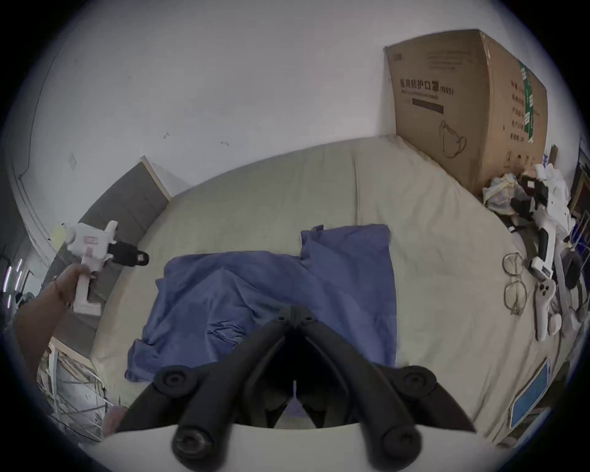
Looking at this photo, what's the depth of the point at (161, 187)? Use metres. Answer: It's about 0.953 metres away.
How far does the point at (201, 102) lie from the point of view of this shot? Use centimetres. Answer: 63.1 centimetres.
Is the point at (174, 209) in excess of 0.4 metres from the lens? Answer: yes
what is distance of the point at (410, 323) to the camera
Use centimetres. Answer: I'd say 20.4 centimetres.
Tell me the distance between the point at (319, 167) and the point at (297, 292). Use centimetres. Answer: Looks like 51.1 centimetres.
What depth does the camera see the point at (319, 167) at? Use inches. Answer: Around 24.5 inches.
